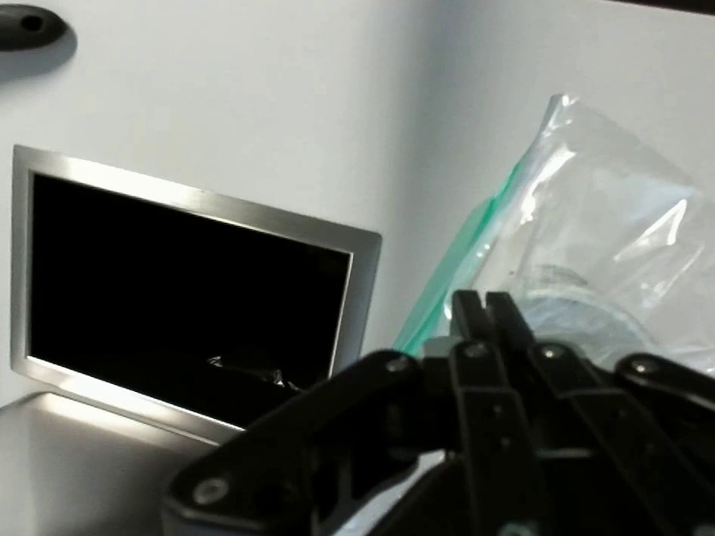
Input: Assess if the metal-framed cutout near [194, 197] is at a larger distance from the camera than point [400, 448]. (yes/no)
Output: Yes.
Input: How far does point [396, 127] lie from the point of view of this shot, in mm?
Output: 335 mm.
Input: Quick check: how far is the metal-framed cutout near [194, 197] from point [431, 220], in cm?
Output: 16.5 cm.
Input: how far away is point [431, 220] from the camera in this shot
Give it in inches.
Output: 13.4 in.
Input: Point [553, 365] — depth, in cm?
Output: 12.1 cm.
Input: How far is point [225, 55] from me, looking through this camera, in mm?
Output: 358 mm.
